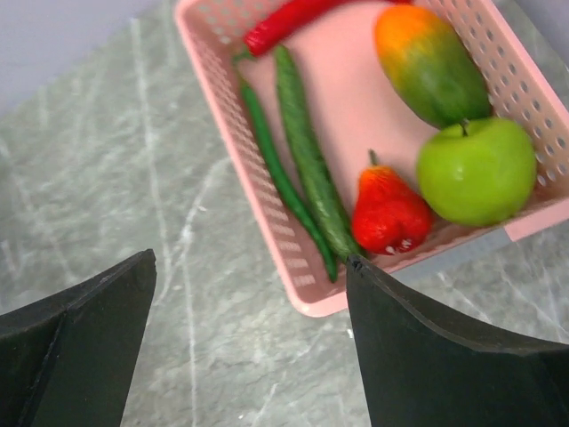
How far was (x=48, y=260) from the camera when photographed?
0.436m

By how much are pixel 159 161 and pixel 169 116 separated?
0.166ft

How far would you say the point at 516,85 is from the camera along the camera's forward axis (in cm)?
27.4

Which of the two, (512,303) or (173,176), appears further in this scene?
(173,176)

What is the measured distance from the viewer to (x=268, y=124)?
15.00 inches

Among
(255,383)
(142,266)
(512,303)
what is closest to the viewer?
(142,266)

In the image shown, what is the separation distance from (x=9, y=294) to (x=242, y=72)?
0.380 metres

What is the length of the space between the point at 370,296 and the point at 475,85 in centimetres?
24.9

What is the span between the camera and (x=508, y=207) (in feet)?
0.868

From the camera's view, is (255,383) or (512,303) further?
(255,383)

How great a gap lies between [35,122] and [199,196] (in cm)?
26.0

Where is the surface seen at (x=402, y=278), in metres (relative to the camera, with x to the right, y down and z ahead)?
(0.077, 0.043, 0.258)

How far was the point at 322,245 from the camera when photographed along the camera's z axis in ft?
1.111

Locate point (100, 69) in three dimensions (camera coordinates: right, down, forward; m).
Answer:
(-0.225, -0.174, 0.453)

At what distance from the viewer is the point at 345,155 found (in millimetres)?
360

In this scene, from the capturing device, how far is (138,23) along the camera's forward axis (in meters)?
0.447

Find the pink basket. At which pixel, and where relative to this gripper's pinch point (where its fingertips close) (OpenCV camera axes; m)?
[564,160], offset (0.197, -0.053, 0.112)

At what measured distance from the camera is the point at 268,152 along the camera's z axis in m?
0.363
